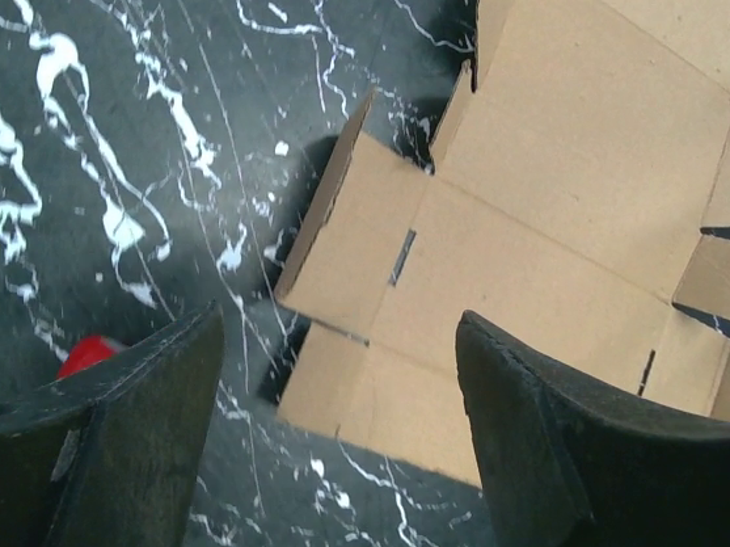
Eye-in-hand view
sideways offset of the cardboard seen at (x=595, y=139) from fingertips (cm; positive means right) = 15
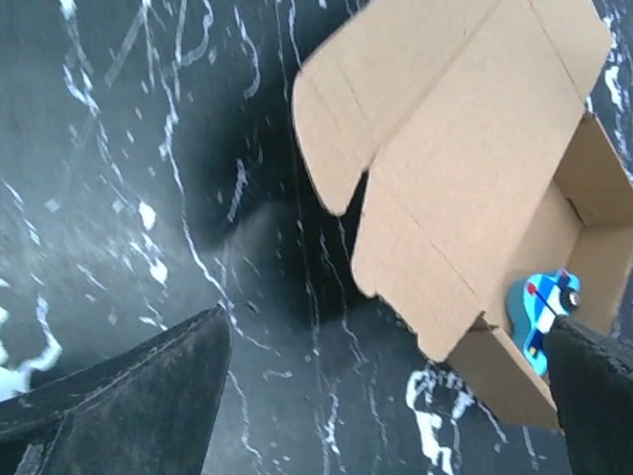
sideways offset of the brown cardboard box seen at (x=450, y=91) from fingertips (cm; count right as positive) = 3
